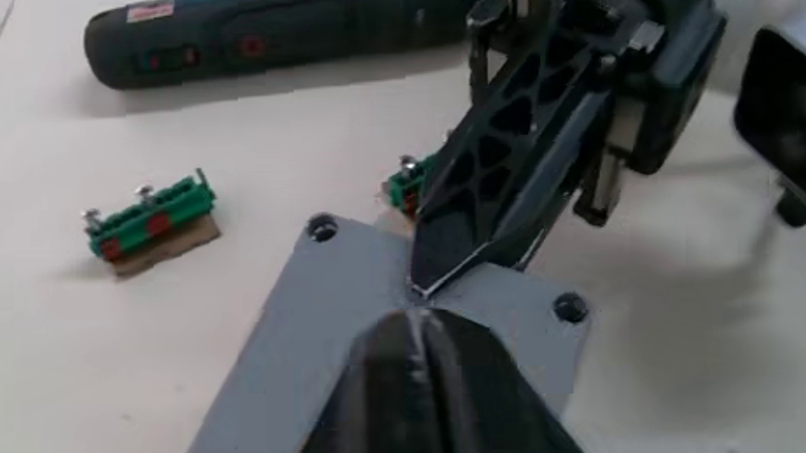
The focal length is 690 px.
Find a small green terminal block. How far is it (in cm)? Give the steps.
Pixel: (168, 216)
Opposite edges: (92, 248), (213, 198)
Size in the image = sqrt((213 - 92)**2 + (248 - 198)**2) = 131 px
Physical size ~ 4.7 cm
Depth = focal length * physical size / size in the image = 690 * 4.7 / 131 = 24.8 cm
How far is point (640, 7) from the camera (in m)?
0.164
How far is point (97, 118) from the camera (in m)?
0.312
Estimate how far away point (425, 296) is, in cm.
14.9
